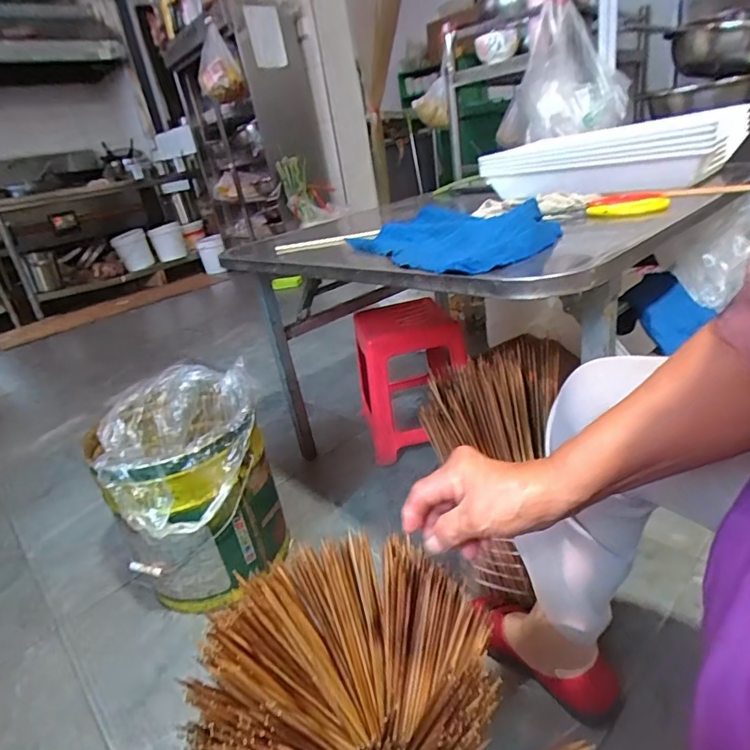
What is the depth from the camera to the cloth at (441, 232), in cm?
69.2
